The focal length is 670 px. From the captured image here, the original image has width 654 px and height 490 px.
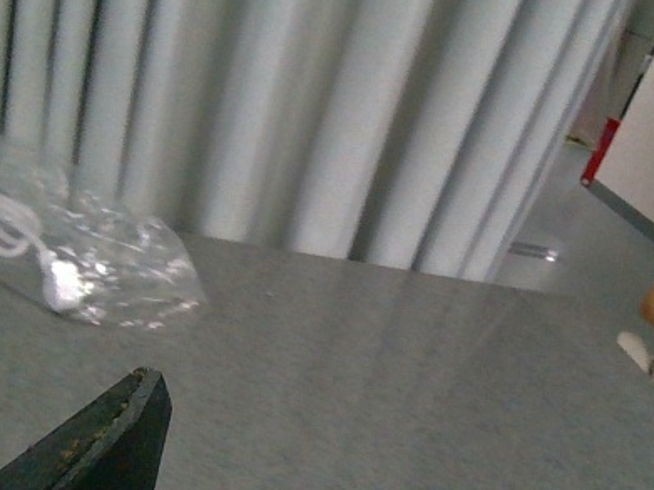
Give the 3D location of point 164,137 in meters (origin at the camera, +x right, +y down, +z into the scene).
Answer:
(-0.143, -0.095, 0.600)

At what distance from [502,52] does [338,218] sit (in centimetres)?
22.7

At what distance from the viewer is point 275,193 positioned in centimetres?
67.5

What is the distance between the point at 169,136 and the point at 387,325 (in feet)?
0.860

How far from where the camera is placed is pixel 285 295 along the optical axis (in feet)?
2.035

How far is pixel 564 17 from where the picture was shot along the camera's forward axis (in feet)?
1.967

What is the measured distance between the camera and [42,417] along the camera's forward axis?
396mm

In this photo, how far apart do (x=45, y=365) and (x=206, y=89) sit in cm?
28.4

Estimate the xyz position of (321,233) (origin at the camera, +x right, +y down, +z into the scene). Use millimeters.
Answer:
(-4, -12, 688)

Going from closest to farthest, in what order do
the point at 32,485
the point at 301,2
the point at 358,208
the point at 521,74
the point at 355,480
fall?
the point at 32,485
the point at 355,480
the point at 301,2
the point at 521,74
the point at 358,208

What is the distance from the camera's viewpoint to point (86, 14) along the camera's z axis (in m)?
0.524

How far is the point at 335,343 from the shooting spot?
0.567 meters

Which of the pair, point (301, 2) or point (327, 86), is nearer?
point (301, 2)

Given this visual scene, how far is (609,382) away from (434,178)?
271mm

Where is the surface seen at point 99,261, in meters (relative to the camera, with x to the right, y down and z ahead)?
(-0.163, 0.012, 0.492)

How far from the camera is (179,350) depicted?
0.497m

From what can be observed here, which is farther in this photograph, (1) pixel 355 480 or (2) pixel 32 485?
(1) pixel 355 480

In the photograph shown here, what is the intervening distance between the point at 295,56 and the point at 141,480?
53.8 centimetres

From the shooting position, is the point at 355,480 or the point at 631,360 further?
the point at 631,360

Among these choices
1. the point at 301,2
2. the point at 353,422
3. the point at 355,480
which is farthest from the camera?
the point at 301,2

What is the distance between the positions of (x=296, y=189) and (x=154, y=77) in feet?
0.596

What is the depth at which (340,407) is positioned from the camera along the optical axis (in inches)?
19.20

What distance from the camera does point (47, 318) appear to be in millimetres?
482
